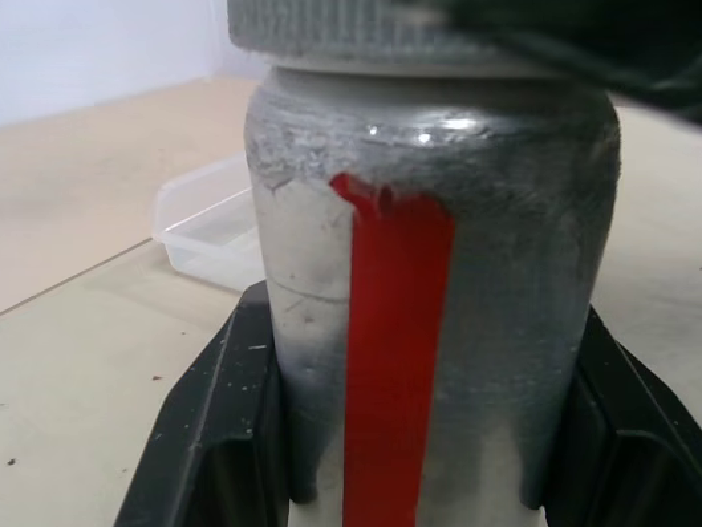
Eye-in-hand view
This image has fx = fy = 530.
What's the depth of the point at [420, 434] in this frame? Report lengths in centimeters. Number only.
6.2
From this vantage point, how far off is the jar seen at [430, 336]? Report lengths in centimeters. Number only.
5.7
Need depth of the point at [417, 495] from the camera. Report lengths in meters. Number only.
0.067
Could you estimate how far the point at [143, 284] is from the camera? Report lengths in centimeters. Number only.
27.2
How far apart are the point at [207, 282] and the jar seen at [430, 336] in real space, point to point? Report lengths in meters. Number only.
0.227
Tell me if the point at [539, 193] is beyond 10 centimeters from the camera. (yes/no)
no
